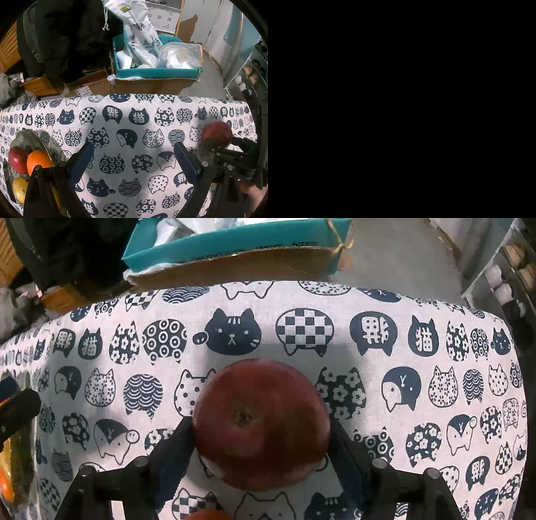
Taking depth into account, the teal-lined cardboard box at [155, 74] and the point at [87, 112] are 0.240 m apart.
Taking depth into account, the point at [115, 81] and the point at [180, 83] are 0.251 m apart.
Taking depth into account, the point at [189, 142] and the point at [46, 132] are 0.322 m apart.
Taking depth into account, the point at [135, 130] and the point at [163, 163] are 0.079 m apart.
The photo places the teal-lined cardboard box at [155, 74] at a depth of 0.311 m.
As far as I can tell, the point at [163, 163] is 0.165 m from the camera.
The camera is separated from the point at [87, 112] by 0.182 m.
Looking through the camera, the point at [46, 132] is about 0.171 m away.
